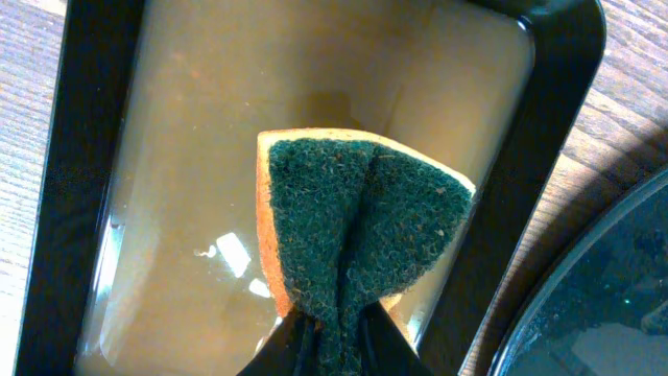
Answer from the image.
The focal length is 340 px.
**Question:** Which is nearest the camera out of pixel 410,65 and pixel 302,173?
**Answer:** pixel 302,173

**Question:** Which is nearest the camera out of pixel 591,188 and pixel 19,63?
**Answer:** pixel 19,63

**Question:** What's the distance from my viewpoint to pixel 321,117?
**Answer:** 6.4 inches

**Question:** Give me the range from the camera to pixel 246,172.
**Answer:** 6.5 inches

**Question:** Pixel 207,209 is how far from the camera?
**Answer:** 6.6 inches

